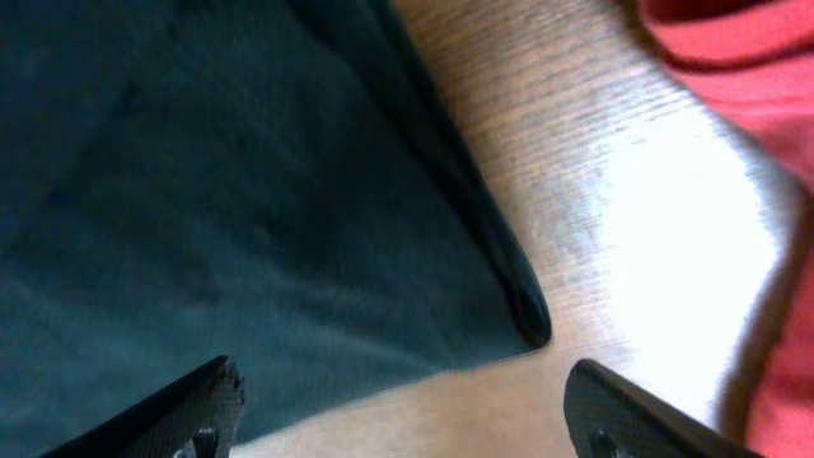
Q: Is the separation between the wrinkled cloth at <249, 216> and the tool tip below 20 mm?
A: no
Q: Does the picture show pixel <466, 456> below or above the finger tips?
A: below
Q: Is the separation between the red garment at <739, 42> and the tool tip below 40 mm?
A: no
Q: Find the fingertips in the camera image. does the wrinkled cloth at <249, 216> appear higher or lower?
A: higher
